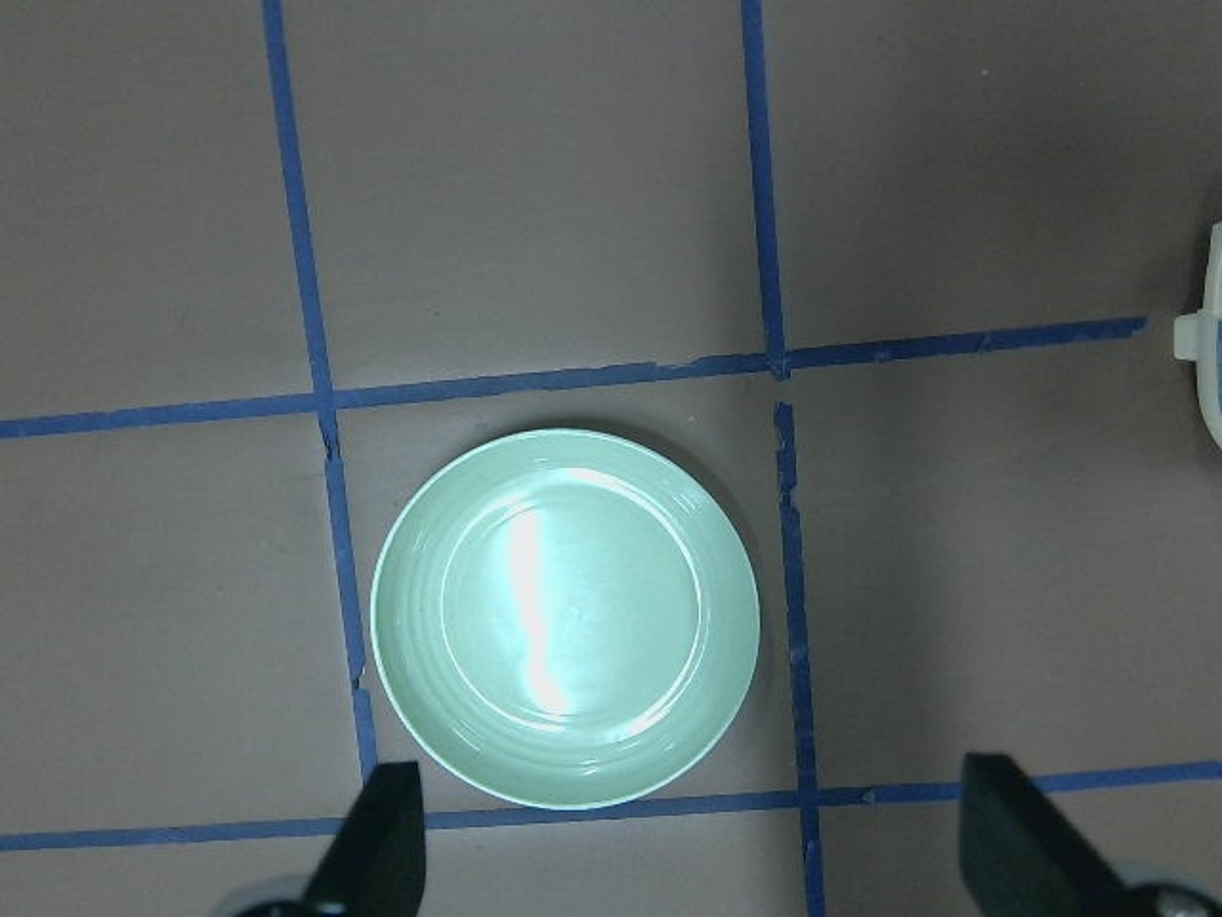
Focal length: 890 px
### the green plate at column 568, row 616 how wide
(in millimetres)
206 millimetres

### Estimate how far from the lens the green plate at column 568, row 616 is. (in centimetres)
48 centimetres

